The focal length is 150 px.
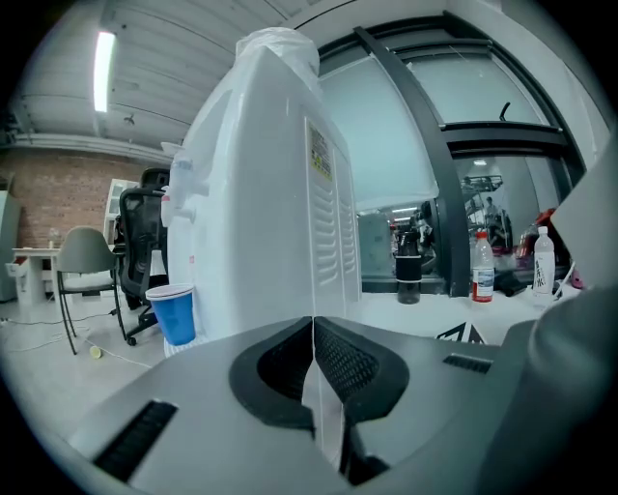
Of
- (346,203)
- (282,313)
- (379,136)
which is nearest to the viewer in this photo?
(282,313)

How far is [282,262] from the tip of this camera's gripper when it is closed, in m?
0.05

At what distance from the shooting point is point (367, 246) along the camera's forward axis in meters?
1.08

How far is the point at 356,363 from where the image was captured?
6.5cm

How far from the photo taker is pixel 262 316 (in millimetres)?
104

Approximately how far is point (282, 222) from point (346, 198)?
16.0cm

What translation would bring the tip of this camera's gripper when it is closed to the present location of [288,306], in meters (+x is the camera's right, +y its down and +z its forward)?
(-0.027, -0.002, 0.009)

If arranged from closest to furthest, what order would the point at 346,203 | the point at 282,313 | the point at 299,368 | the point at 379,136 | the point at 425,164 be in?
the point at 299,368 < the point at 282,313 < the point at 346,203 < the point at 425,164 < the point at 379,136

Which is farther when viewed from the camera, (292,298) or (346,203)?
(346,203)

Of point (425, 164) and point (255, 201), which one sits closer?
point (255, 201)

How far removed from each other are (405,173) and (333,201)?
0.62 metres

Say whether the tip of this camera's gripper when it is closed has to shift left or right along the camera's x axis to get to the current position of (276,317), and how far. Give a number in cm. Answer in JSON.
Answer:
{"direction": "left", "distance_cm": 3.6}

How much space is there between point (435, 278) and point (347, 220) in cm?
54.8

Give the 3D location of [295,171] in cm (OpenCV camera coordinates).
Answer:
(-1.4, -7.5, 13.5)

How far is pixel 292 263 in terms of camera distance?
125 mm

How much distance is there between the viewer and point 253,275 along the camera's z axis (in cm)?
10.3

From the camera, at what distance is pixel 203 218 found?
0.17 metres

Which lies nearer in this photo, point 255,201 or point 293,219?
point 255,201

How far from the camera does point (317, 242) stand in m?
0.15

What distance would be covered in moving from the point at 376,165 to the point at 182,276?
0.85 m

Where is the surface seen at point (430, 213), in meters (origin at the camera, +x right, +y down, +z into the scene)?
(0.573, -0.163, 0.573)

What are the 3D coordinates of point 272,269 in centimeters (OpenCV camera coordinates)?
(-3.0, 1.7, 11.3)

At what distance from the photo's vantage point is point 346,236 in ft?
0.75

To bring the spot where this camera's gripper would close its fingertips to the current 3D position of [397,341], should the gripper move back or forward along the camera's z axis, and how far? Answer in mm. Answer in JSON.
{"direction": "back", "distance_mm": 43}

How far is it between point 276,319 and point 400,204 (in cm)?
70.9

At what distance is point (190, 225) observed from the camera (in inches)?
7.73

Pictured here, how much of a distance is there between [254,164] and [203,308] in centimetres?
19.8
